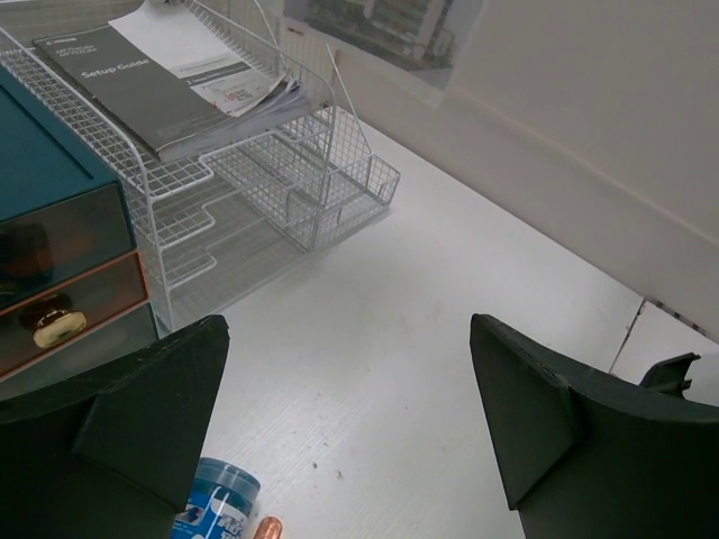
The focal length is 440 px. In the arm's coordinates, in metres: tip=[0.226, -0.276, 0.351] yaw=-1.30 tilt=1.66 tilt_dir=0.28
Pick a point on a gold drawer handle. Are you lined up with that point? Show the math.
Gold drawer handle: at (61, 325)
Where the gripper would land if it went straight down: below the image
Gap right in the image ~ -0.207 m
Gap up in the image ~ 0.129 m
Image right, in the arm's axes = (cos(yaw), sin(yaw)) = (cos(-1.30), sin(-1.30)) = (0.267, -0.964)
Image up, in the arm's axes = (-sin(yaw), cos(yaw)) = (0.964, 0.267)
Move = gap right * image right + gap up * image up = -0.207 * (0.267, -0.964) + 0.129 * (0.964, 0.267) = (0.069, 0.234) m
Target = tip + move = (0.226, -0.276) + (0.069, 0.234) = (0.295, -0.042) m
Length of the move = sqrt(0.069**2 + 0.234**2) = 0.244 m
Lined up (within 0.02 m)? 0.244 >= 0.02, so no
